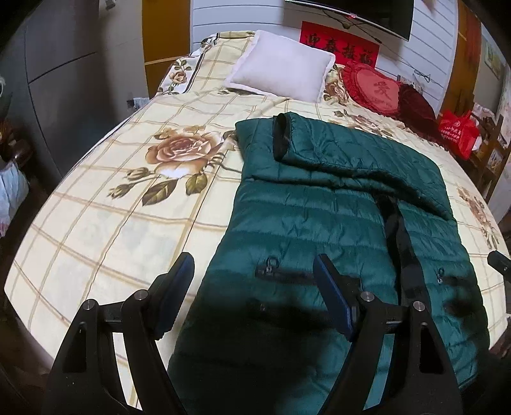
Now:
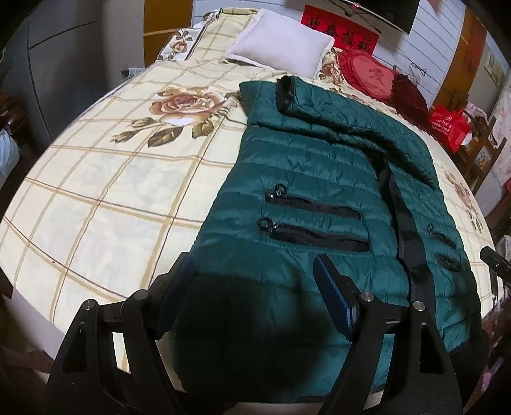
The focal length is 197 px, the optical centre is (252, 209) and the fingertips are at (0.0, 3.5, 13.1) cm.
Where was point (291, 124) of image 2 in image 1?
[288, 174]
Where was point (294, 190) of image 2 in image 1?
[287, 262]
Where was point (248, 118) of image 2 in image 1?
[243, 170]
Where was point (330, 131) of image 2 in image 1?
[332, 178]
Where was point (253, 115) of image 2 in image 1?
[246, 167]
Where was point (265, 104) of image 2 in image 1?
[260, 152]
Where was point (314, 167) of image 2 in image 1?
[312, 228]
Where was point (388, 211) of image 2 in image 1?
[392, 269]
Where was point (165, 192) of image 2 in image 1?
[159, 262]
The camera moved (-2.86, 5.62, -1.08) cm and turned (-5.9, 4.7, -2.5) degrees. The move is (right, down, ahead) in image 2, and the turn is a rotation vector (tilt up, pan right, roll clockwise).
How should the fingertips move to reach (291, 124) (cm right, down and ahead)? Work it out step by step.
In image 1: (288, 174)
Lens distortion: too large to triangulate
Depth ≈ 28.1 cm
Right of the camera ≈ 6.0 cm
Down from the camera ≈ -13.2 cm
Offset = (right, down, depth) − fingertips = (6.0, -13.2, 28.1) − (0.0, 3.5, 13.1) = (6.0, -16.7, 15.0) cm
Between the fingers? no
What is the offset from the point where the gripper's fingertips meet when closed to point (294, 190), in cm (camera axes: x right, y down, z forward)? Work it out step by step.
In image 1: (287, 262)
Lens distortion: small
Corrected for the turn = (287, 262) rotated by (5.9, -4.7, 2.5) degrees = (268, 241)
Shift in y = 241 − 190 = 51 px
Pixels from centre = 241 − 209 = 32 px
Depth = (focal length × move down − pixels from centre × move ahead) ÷ shift = (197 × 5.62 − 32 × (-1.08)) ÷ 51 = (1107.14 − (-34.56)) ÷ 51 = 1141.7 ÷ 51 = 22.4 cm
Right of the camera = (x − centre x) × depth ÷ focal length = (294 − 252) × 22.4 ÷ 197 = 4.8 cm
Down from the camera = (y − centre y) × depth ÷ focal length = (190 − 209) × 22.4 ÷ 197 = -2.2 cm
Offset = (right, down, depth) − fingertips = (4.8, -2.2, 22.4) − (0.0, 3.5, 13.1) = (4.8, -5.7, 9.3) cm
Between the fingers? no
